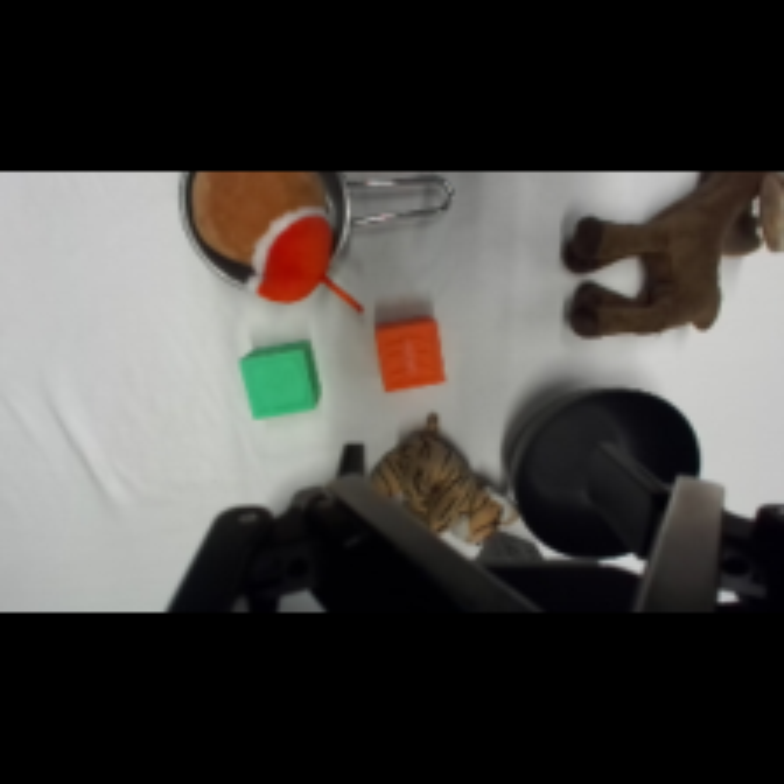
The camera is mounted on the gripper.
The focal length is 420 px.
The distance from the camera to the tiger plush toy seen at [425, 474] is 0.380 m.
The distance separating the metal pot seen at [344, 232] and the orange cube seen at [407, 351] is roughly 0.110 m.
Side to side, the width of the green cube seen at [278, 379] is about 0.063 m.
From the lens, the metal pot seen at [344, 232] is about 0.346 m away.
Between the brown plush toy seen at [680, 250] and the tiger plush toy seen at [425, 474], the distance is 0.292 m.
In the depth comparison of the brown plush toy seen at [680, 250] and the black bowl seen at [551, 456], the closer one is the brown plush toy.
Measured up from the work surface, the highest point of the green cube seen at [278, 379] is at 0.053 m.
